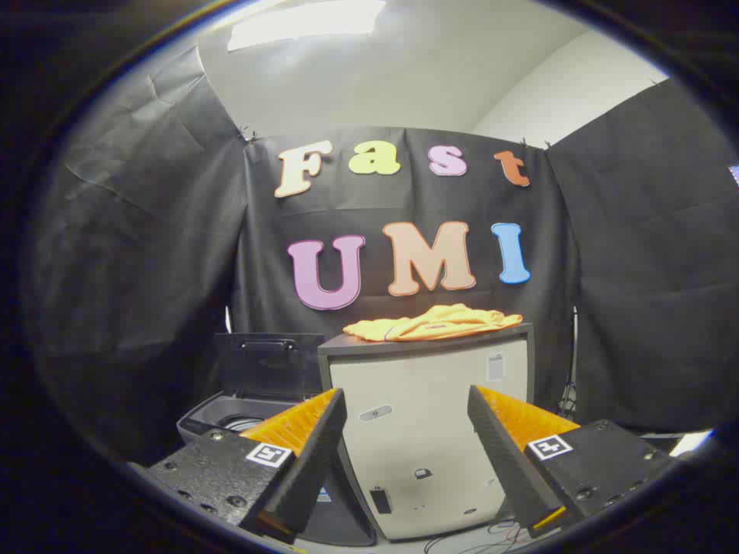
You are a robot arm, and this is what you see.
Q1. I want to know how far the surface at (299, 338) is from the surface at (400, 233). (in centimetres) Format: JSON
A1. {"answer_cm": 56.5}

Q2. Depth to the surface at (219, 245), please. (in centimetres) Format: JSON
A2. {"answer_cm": 81.9}

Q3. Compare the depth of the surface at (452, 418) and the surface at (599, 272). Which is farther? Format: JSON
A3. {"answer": "surface at (599, 272)"}

